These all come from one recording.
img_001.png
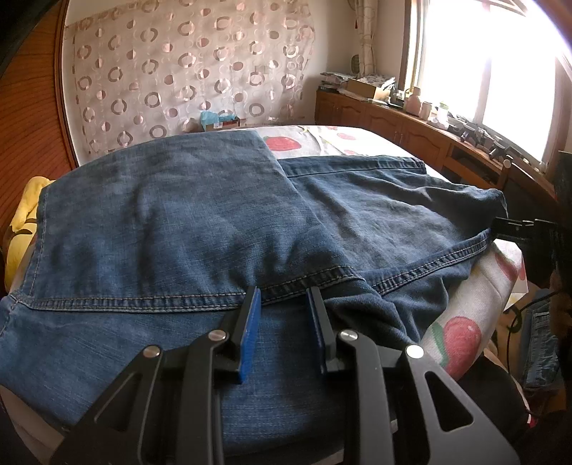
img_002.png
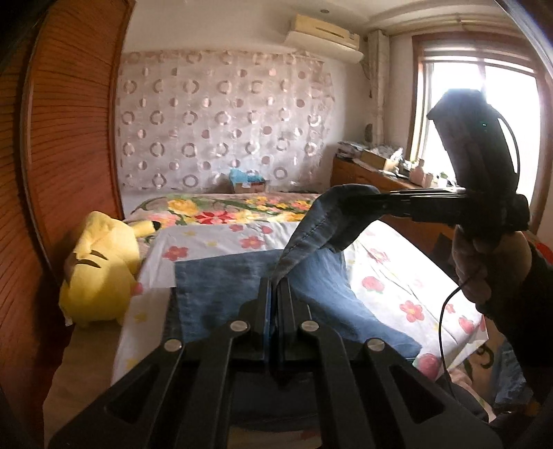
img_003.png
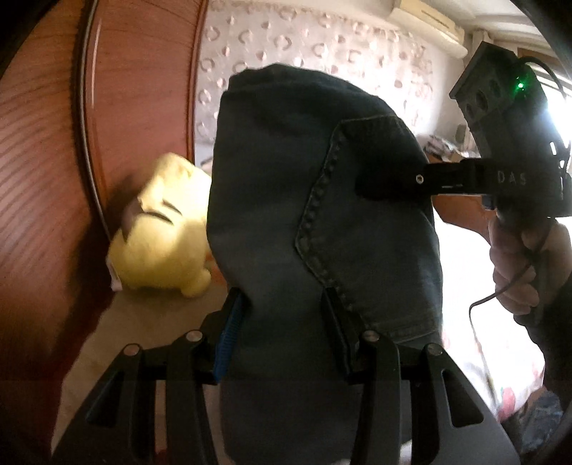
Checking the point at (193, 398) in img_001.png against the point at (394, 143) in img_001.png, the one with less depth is the point at (193, 398) in img_001.png.
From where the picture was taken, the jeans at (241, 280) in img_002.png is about 289 millimeters away.
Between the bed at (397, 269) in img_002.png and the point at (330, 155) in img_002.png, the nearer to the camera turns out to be the bed at (397, 269) in img_002.png.
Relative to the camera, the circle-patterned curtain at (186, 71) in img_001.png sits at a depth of 1318 millimeters.
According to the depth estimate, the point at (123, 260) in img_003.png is 341 millimeters from the camera.
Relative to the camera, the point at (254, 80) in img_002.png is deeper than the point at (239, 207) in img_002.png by 338 millimeters.
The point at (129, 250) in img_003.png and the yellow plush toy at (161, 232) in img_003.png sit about 75 millimeters from each other.
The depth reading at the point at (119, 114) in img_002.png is 1385 millimeters.
